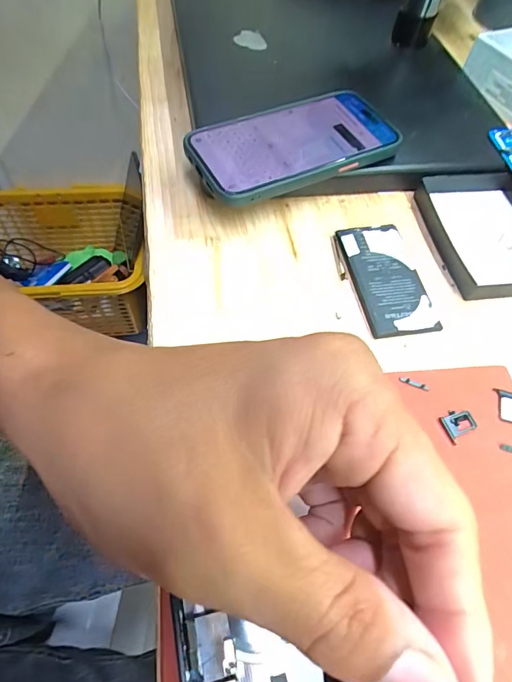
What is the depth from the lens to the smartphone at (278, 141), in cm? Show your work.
Opposite edges: (199, 177), (391, 125)
Actual size across the view: about 14.0 cm
Apparent size = sqrt((391 - 199)^2 + (177 - 125)^2) = 199 px
Focal length: about 420 px
Depth = focal length * actual size / apparent size = 420 * 14.0 / 199 = 29.5 cm
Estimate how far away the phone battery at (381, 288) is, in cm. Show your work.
Opposite edges: (361, 227), (410, 334)
Actual size across the view: about 7.7 cm
Apparent size = sqrt((410 - 361)^2 + (334 - 227)^2) = 118 px
Depth = focal length * actual size / apparent size = 420 * 7.7 / 118 = 27.4 cm
